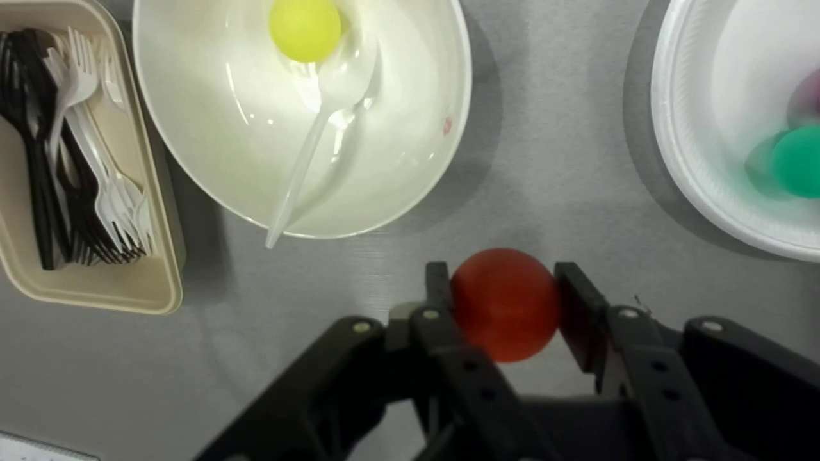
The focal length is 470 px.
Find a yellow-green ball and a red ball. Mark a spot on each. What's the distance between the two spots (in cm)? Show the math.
Yellow-green ball: pixel (303, 21), depth ~ 26.3 cm
Red ball: pixel (505, 289), depth ~ 15.3 cm
Difference in the image plane ~ 16.4 cm
Depth difference = 26.3 - 15.3 = 11.0 cm
Straight-line distance = sqrt(difference in the image plane**2 + depth difference**2) = sqrt(16.4**2 + 11.0**2) = 19.7 cm
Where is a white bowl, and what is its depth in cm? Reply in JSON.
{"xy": [232, 98], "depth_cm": 29.1}
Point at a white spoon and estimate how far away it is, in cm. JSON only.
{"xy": [348, 66], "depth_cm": 27.9}
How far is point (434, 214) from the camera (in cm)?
33.5
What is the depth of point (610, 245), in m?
0.32
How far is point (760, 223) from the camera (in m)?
0.27
